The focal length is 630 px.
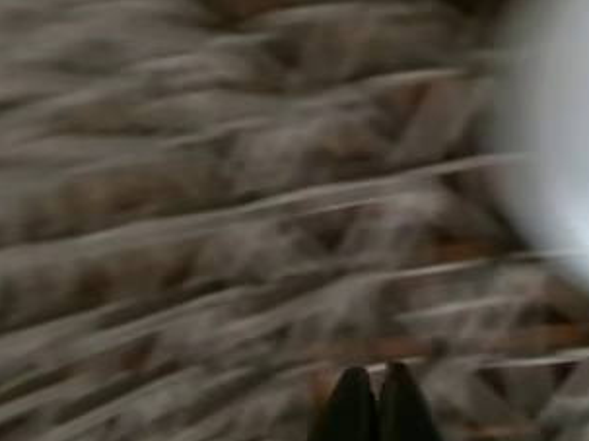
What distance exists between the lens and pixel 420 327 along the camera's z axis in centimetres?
26.0

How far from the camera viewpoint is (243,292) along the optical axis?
30.7cm

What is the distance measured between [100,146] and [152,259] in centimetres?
6.9

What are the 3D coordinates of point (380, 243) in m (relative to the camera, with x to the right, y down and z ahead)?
(0.036, 0.010, 0.264)

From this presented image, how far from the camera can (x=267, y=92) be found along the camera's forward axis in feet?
0.94

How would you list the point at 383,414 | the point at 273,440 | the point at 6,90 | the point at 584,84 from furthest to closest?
the point at 6,90
the point at 273,440
the point at 584,84
the point at 383,414

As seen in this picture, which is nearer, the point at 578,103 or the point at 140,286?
the point at 578,103

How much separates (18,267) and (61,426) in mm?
94

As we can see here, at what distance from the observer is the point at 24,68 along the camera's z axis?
36.5 cm

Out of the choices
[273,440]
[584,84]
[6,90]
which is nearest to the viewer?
[584,84]

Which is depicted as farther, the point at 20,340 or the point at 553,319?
the point at 20,340

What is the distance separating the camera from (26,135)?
0.37 m

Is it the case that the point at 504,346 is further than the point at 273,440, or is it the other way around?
the point at 273,440

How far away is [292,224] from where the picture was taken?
0.942 feet

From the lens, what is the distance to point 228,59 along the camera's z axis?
11.64 inches

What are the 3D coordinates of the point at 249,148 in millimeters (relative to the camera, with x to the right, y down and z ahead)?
(-20, -34, 296)

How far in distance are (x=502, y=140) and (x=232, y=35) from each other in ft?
0.45

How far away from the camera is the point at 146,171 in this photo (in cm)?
33.5

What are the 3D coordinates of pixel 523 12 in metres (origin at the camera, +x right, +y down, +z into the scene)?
(0.084, -0.077, 0.220)

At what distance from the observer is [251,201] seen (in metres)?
0.30

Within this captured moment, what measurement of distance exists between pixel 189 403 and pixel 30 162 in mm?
165

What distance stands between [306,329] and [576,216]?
12.9cm

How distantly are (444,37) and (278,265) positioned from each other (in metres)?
0.12
